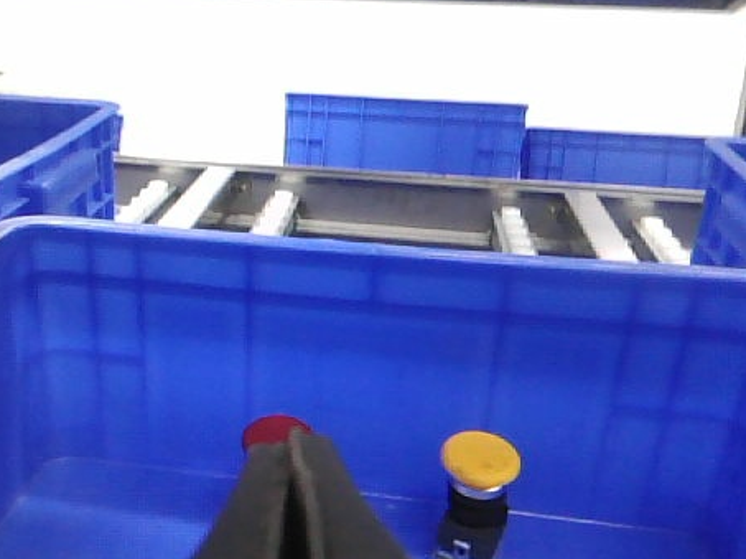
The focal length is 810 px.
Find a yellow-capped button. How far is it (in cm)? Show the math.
Pixel: (480, 459)
Opposite edges: (442, 460), (519, 460)
Span in the image = 519 - 442 = 77 px
Real span ≈ 3.8 cm
Depth = focal length * real span / span in the image = 810 * 3.8 / 77 = 40.0 cm
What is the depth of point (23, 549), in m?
0.45
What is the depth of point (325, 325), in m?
0.46
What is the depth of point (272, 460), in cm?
10.5
